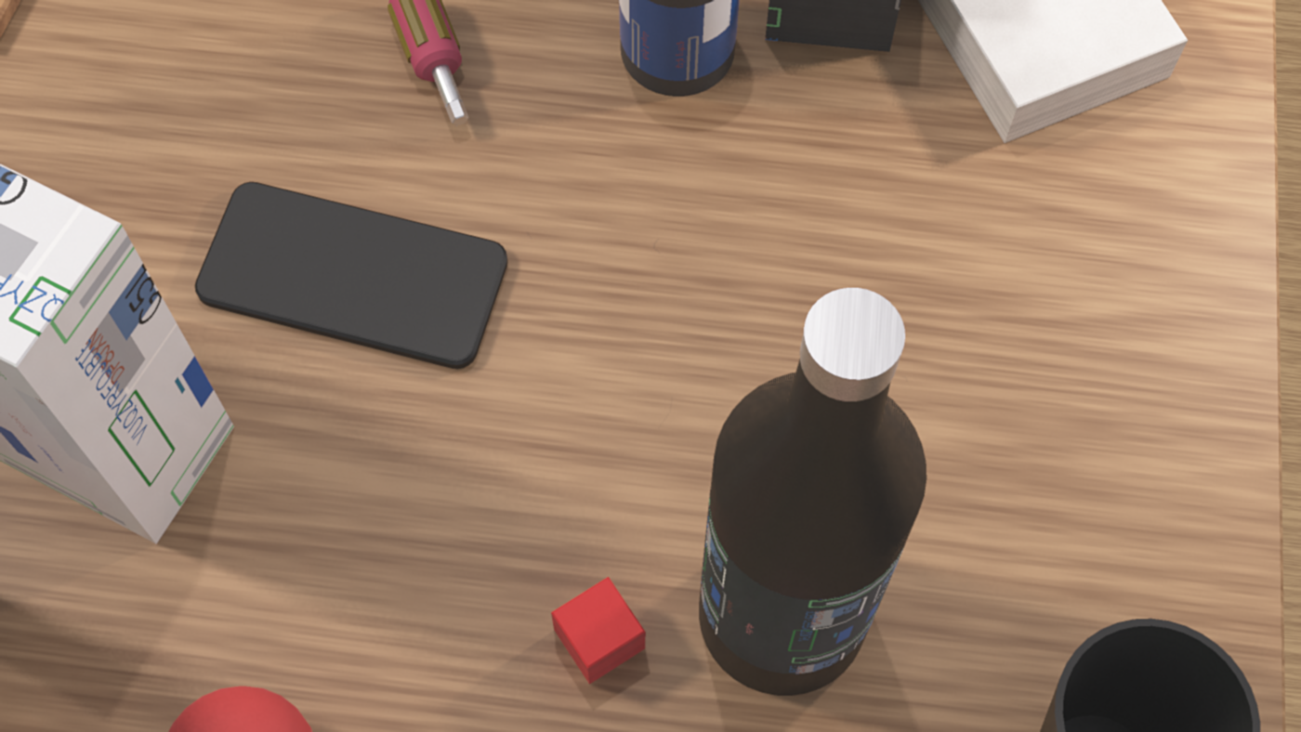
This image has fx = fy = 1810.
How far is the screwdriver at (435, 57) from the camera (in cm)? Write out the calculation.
Real size ~ 2.5 cm
Opposite edges: (413, 67), (459, 48)
Apparent size = sqrt((459 - 413)**2 + (67 - 48)**2) = 50 px
Depth = focal length * real size / apparent size = 1810 * 2.5 / 50 = 90.5 cm
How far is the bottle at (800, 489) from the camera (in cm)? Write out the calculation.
Real size ~ 7.4 cm
Opposite edges: (711, 480), (921, 503)
Apparent size = sqrt((921 - 711)**2 + (503 - 480)**2) = 211 px
Depth = focal length * real size / apparent size = 1810 * 7.4 / 211 = 63.5 cm
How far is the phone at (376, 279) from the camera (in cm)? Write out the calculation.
Real size ~ 14.1 cm
Opposite edges: (214, 238), (491, 309)
Apparent size = sqrt((491 - 214)**2 + (309 - 238)**2) = 286 px
Depth = focal length * real size / apparent size = 1810 * 14.1 / 286 = 89.2 cm
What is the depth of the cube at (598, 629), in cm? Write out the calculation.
Real size ~ 3.5 cm
Opposite edges: (577, 595), (620, 663)
Apparent size = sqrt((620 - 577)**2 + (663 - 595)**2) = 80 px
Depth = focal length * real size / apparent size = 1810 * 3.5 / 80 = 79.2 cm
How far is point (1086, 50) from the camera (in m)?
0.895
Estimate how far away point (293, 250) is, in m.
0.878
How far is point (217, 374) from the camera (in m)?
0.861
